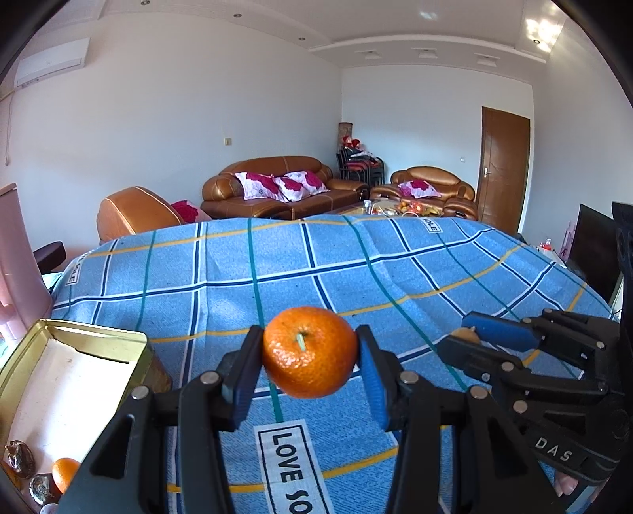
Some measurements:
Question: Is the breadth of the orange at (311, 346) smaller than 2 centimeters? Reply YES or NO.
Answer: NO.

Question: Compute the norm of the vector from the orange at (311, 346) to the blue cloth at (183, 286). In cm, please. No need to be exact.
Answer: 25

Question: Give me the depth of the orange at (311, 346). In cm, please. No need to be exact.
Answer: 9

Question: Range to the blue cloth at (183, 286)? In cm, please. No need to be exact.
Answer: 28

